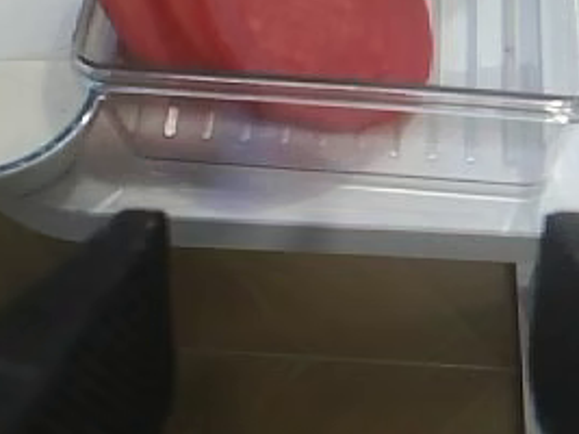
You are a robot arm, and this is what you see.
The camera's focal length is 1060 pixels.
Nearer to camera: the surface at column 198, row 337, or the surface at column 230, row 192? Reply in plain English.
Closer: the surface at column 230, row 192

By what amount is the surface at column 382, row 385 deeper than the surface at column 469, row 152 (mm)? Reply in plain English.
It's 779 mm deeper.

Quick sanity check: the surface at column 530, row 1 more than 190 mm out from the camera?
yes

